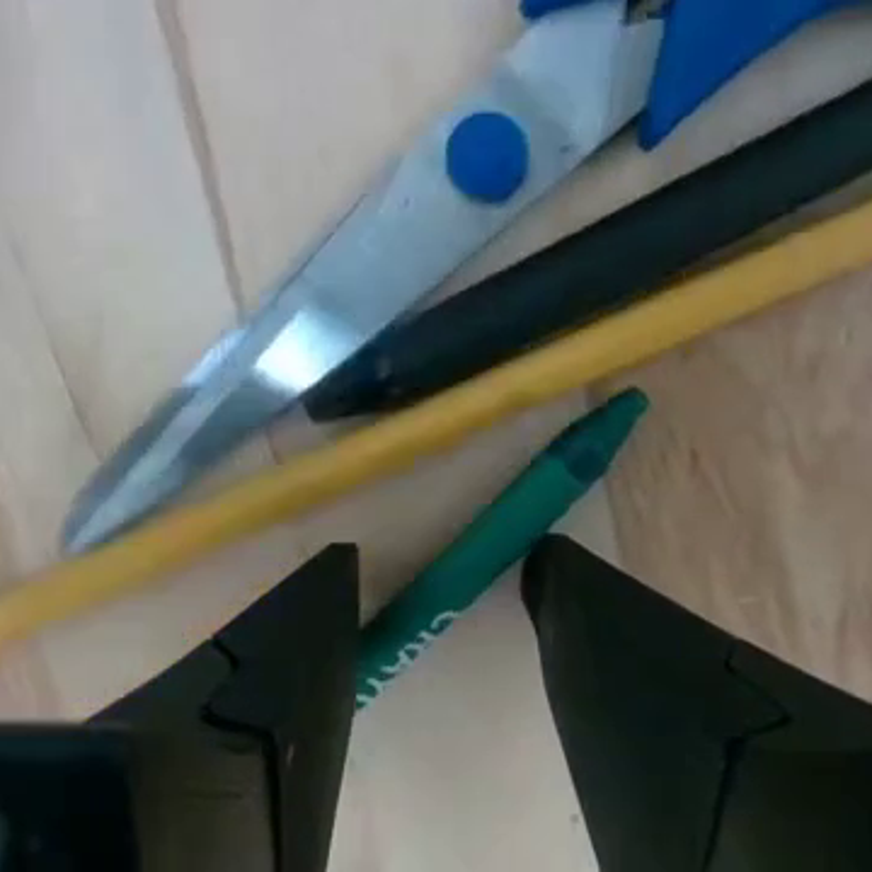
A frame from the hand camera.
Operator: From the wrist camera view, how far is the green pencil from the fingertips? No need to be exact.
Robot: 2 centimetres
